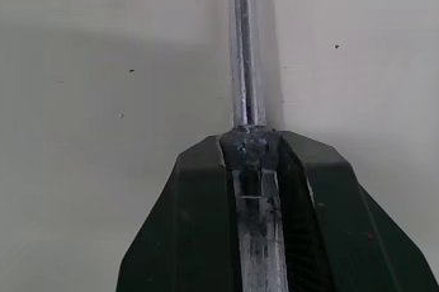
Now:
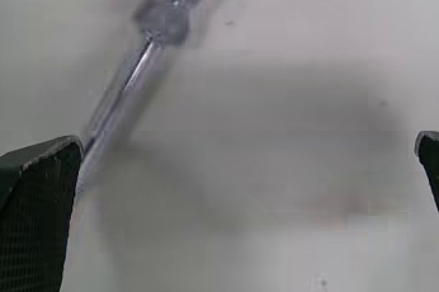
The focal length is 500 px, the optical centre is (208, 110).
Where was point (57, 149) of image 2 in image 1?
on the gripper
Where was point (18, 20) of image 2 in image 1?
out of view
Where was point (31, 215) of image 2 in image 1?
on the gripper
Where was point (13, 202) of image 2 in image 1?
on the gripper
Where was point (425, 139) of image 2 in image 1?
on the gripper
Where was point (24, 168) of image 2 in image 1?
on the gripper
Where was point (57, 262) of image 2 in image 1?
on the gripper
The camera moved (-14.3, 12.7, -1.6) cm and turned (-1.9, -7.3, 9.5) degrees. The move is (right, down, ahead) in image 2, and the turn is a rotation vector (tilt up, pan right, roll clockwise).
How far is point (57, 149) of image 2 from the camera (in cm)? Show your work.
Same point in image 1: it moves with the camera, so can't triangulate
Depth by eye ≈ 9.0 cm
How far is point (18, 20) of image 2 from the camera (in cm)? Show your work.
Same point in image 1: out of view, so can't triangulate
Depth by eye ≈ 11.2 cm
